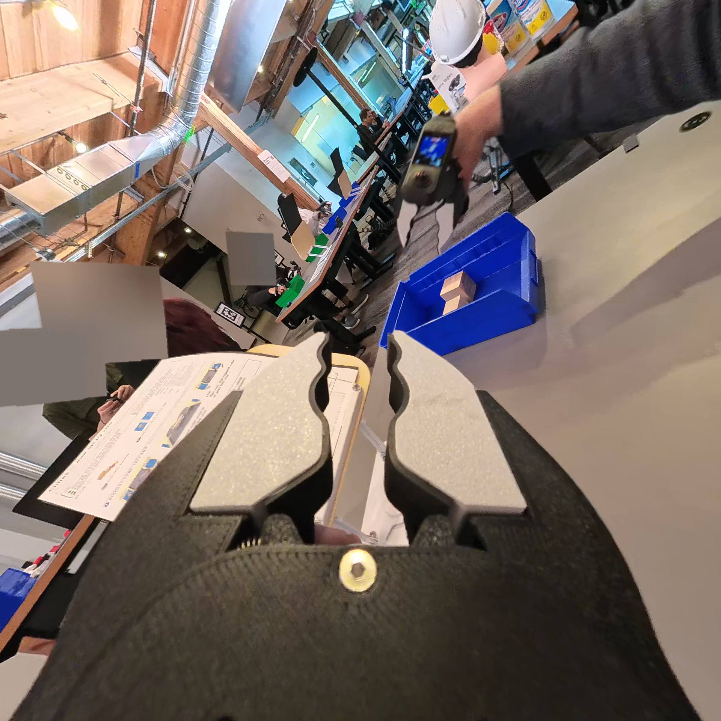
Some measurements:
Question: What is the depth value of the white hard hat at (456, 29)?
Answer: 1.19 m

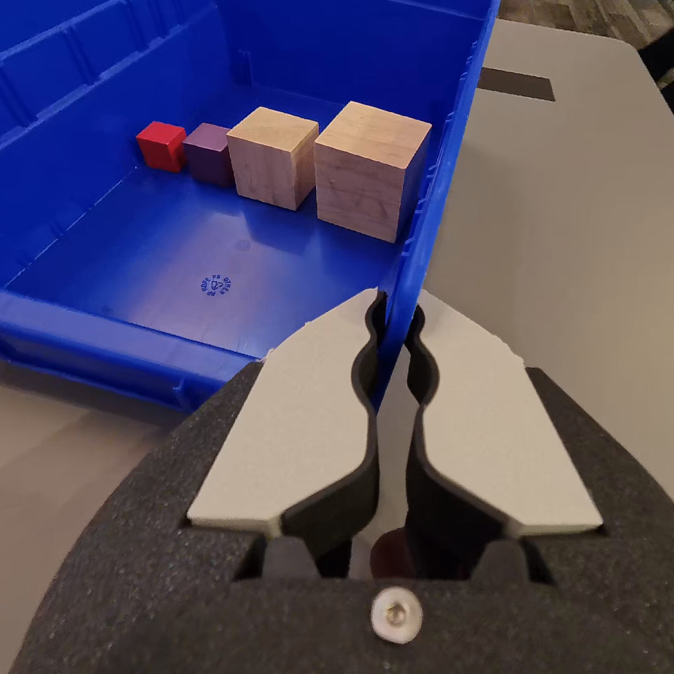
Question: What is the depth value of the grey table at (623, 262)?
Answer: 0.24 m

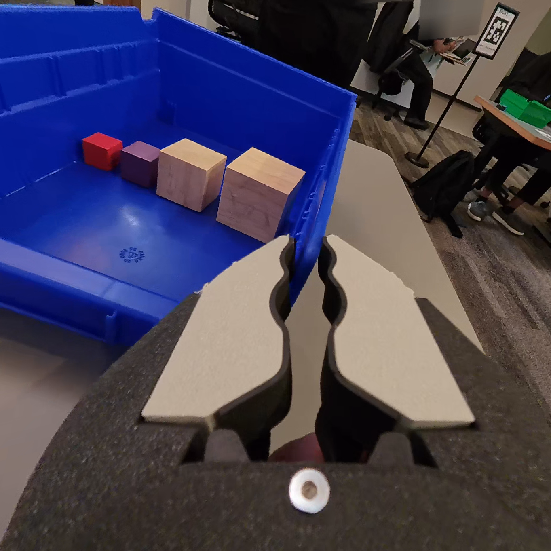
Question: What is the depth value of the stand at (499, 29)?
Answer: 2.16 m

